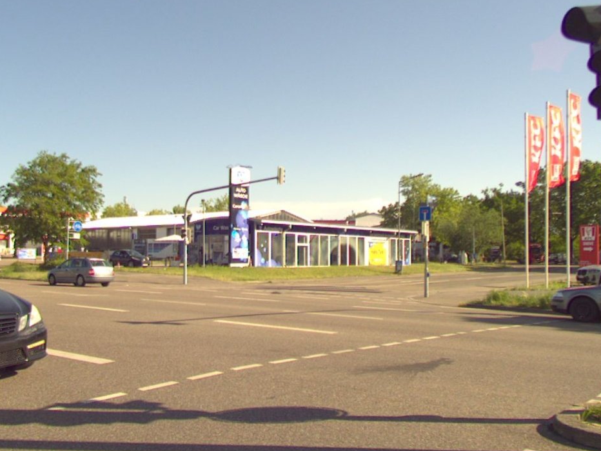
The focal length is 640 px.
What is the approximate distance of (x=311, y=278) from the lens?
1970 inches

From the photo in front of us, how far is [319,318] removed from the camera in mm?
15877

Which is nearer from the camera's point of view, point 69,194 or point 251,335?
point 251,335

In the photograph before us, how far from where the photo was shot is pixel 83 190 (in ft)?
159

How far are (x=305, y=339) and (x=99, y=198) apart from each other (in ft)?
132

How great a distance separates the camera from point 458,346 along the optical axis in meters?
10.7

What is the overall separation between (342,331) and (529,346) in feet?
11.0

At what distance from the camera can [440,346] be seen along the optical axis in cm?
1060

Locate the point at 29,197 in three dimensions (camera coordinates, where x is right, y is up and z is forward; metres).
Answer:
(-20.50, 2.02, 46.80)

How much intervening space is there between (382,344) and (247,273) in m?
36.2

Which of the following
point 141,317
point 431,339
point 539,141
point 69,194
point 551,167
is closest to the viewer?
point 431,339

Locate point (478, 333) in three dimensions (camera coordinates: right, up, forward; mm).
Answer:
(3457, -2081, 13061)

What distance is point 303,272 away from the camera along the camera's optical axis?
52.1m

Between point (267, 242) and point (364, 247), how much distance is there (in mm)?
11145

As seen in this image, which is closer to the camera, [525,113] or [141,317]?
[141,317]

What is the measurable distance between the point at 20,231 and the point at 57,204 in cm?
386

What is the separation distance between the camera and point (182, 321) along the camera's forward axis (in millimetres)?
13808

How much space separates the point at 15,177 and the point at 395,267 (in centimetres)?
3325

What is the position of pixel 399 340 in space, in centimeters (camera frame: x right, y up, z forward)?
(168, -194, 1140)

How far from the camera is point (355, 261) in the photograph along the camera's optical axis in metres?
65.0

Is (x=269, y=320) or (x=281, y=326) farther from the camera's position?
(x=269, y=320)

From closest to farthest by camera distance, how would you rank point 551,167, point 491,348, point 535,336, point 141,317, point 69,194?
point 491,348 → point 535,336 → point 141,317 → point 551,167 → point 69,194

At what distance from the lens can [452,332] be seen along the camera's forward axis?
1322 cm
